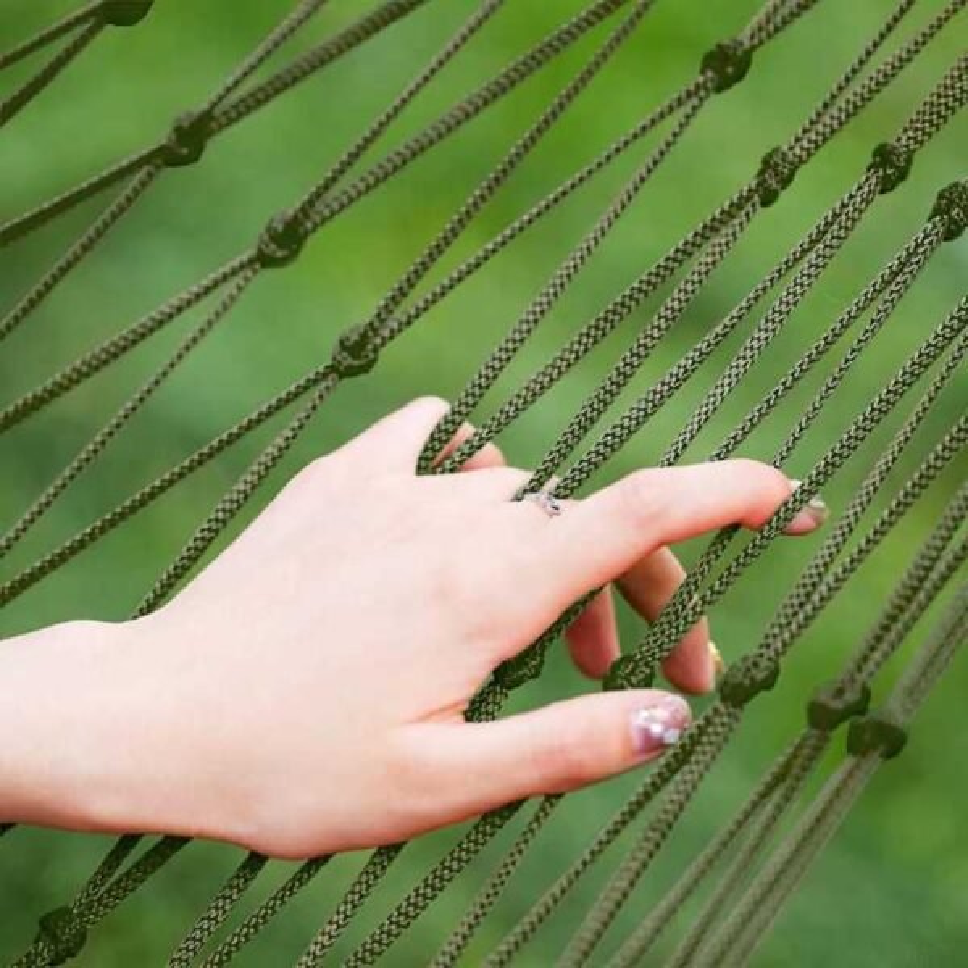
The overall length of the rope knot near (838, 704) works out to 2 cm.
